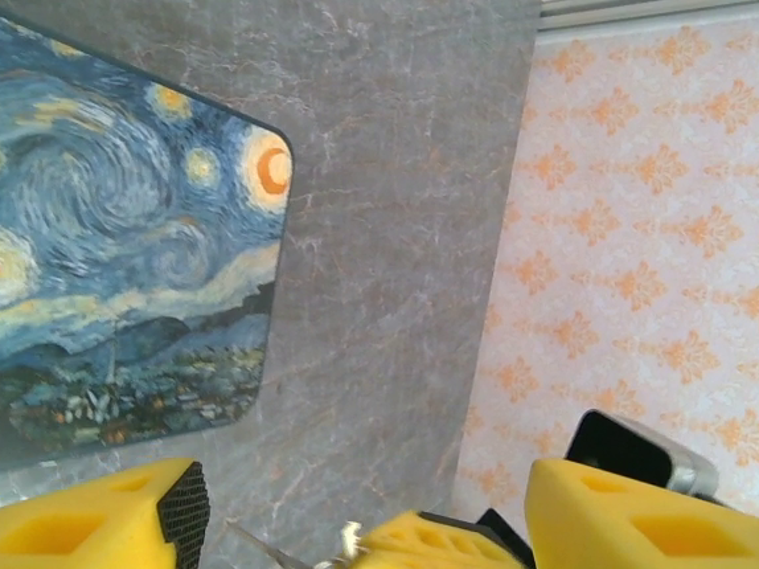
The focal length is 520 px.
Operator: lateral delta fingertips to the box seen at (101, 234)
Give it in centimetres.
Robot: left: 8.4 cm
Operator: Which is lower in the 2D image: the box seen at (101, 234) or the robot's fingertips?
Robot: the robot's fingertips
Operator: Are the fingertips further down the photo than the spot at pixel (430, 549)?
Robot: no
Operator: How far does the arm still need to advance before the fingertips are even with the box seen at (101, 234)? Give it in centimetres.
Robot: about 8.6 cm
